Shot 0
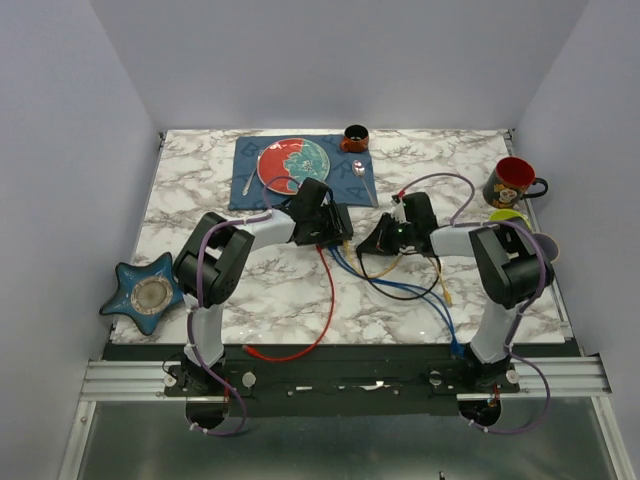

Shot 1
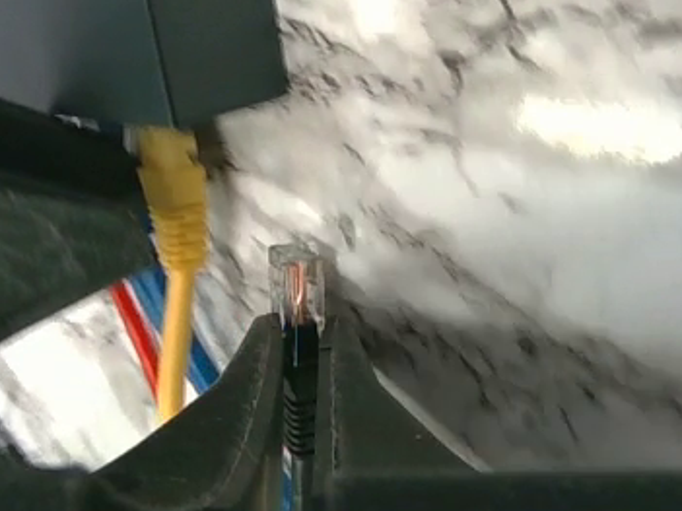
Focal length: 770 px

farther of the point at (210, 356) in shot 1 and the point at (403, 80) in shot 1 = the point at (210, 356) in shot 1
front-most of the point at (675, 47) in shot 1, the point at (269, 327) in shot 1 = the point at (675, 47) in shot 1
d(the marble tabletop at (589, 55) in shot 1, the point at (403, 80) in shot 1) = 1.3 inches
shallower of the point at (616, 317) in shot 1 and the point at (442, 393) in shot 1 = the point at (616, 317) in shot 1
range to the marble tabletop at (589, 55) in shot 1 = 3.6 inches
